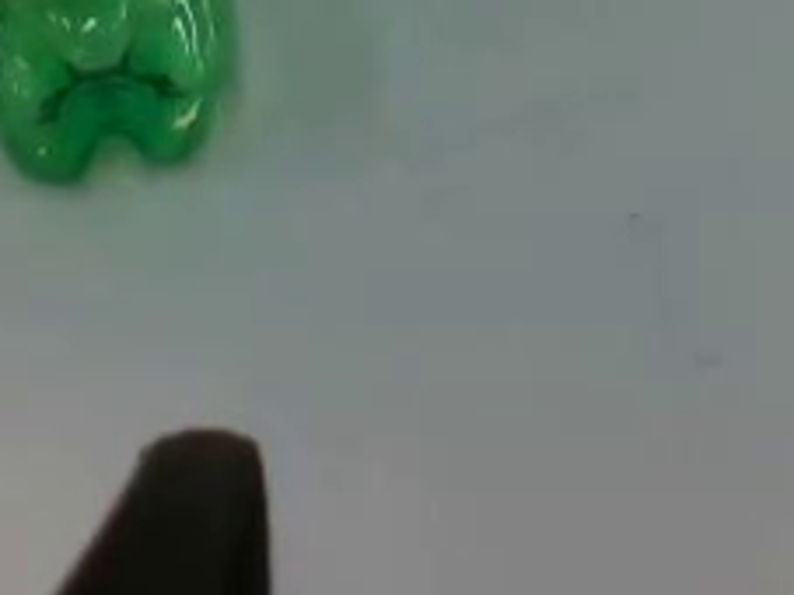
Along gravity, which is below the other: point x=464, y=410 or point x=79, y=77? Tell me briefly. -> Of point x=464, y=410 and point x=79, y=77, point x=464, y=410 is lower.
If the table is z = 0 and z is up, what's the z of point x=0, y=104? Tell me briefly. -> Point x=0, y=104 is 1.1 inches above the table.
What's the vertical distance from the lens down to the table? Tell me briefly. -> The lens's height over the table is 15.5 inches.
